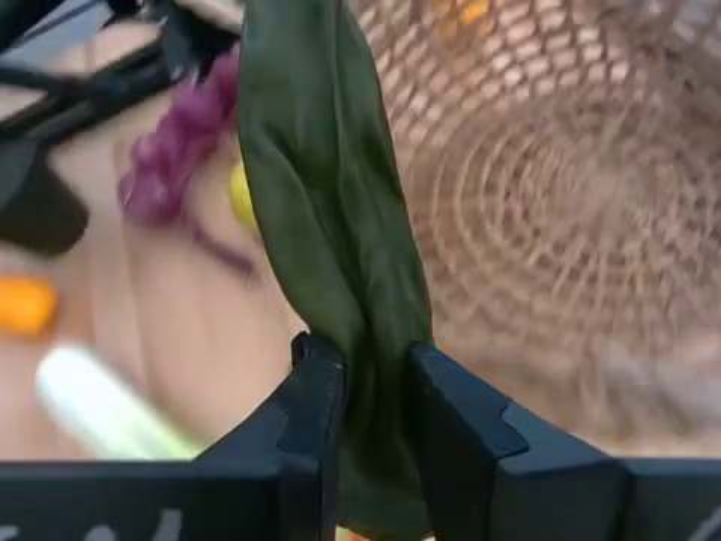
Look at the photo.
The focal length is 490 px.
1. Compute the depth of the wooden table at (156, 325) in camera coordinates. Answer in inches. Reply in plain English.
The wooden table at (156, 325) is at a depth of 17.4 inches.
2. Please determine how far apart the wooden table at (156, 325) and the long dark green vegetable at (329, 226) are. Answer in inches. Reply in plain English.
Straight-line distance, the wooden table at (156, 325) to the long dark green vegetable at (329, 226): 15.1 inches.
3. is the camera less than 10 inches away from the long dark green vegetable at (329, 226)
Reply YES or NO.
YES
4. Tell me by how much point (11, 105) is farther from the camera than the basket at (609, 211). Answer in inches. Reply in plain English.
The distance from the camera to point (11, 105) minus the distance to the basket at (609, 211) comes out to 8.9 inches.
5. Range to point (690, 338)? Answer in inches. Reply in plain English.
The estimated depth of point (690, 338) from the camera is 13.4 inches.
